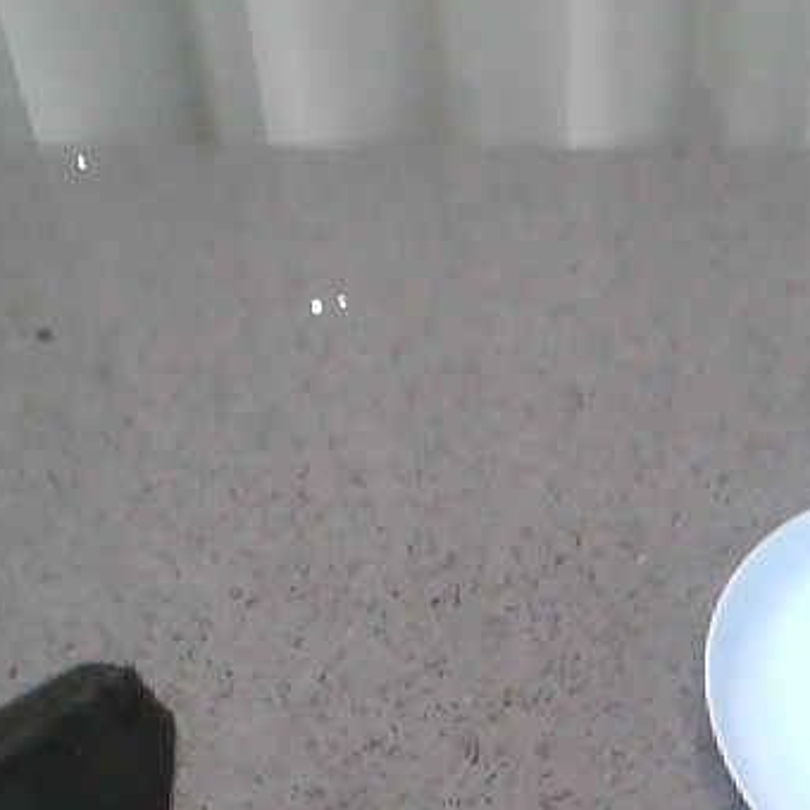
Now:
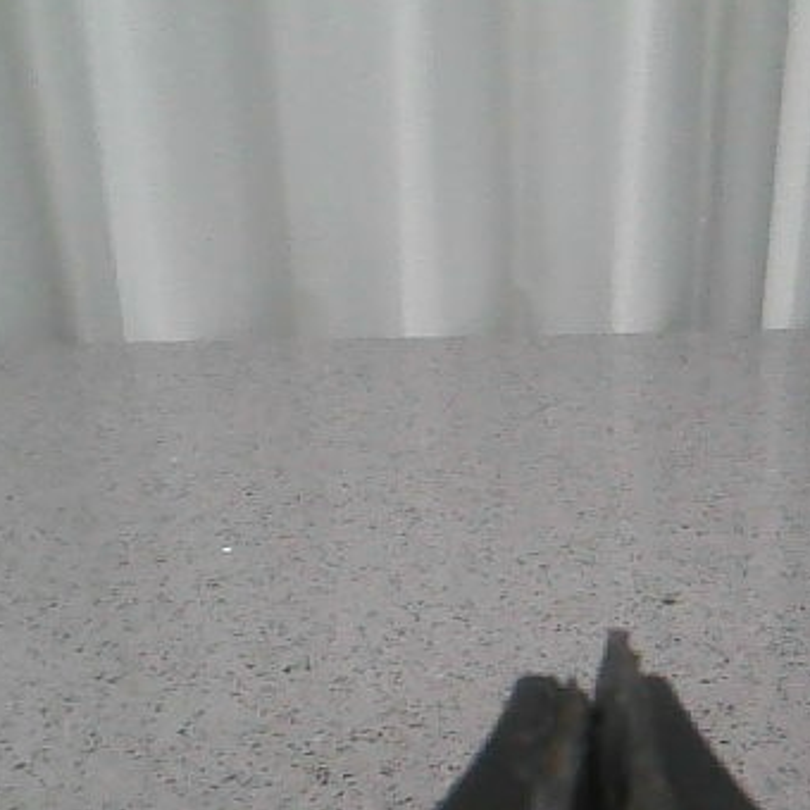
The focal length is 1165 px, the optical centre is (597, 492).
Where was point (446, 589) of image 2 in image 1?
[609, 503]
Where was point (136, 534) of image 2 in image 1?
[276, 406]
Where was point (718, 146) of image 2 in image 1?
out of view
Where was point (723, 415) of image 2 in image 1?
out of view
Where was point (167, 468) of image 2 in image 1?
[309, 316]
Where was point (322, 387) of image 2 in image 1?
[476, 211]
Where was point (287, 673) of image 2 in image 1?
[433, 607]
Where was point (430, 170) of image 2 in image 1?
out of view
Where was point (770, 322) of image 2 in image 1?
out of view
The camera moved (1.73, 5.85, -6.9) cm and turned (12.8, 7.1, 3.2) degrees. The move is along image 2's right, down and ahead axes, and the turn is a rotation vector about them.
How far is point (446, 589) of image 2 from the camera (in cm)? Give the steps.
Match in image 1: (609, 503)
Lens distortion: small
Corrected for the turn = (609, 503) rotated by (-12.8, -7.1, -3.2) degrees = (470, 773)
Disparity in y = 773 - 589 = 184 px
Pixels from centre = 773 - 492 = 281 px
Depth = (focal length * move down - pixels from centre * move ahead) / disparity = (1165 * 5.85 - 281 * (-6.9)) / 184 = (6815.25 - (-1938.9)) / 184 = 8754.15 / 184 = 47.6 cm
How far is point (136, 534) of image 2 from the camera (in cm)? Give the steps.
Match in image 1: (276, 406)
Lens distortion: small
Corrected for the turn = (276, 406) rotated by (-12.8, -7.1, -3.2) degrees = (112, 693)
Disparity in y = 693 - 534 = 159 px
Pixels from centre = 693 - 492 = 201 px
Depth = (focal length * move down - pixels from centre * move ahead) / disparity = (1165 * 5.85 - 201 * (-6.9)) / 159 = (6815.25 - (-1386.9)) / 159 = 8202.15 / 159 = 51.6 cm
